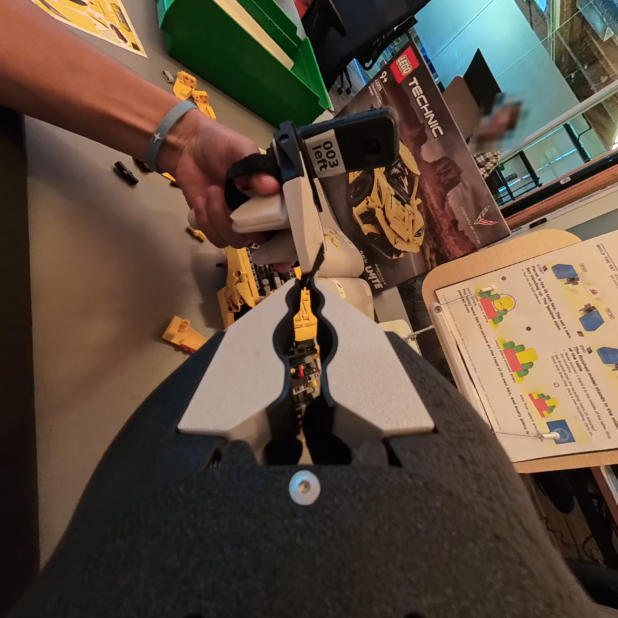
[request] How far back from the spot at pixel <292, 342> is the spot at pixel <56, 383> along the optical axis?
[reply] 8.5cm
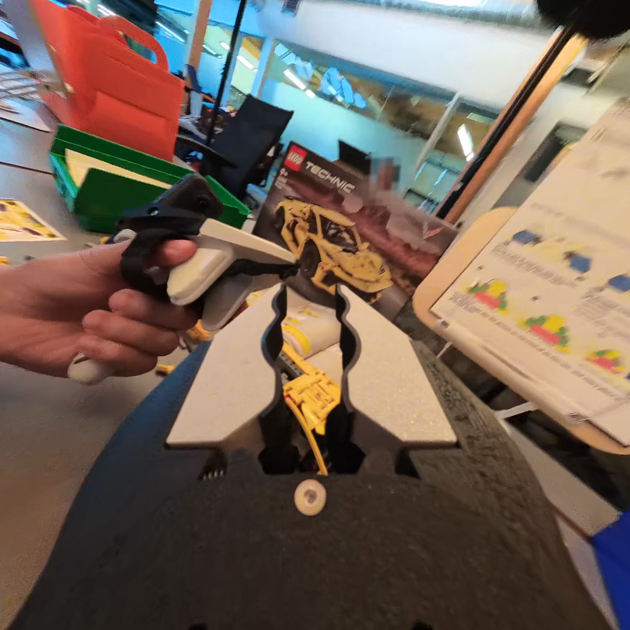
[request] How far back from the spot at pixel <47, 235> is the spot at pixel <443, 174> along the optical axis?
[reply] 343.1cm
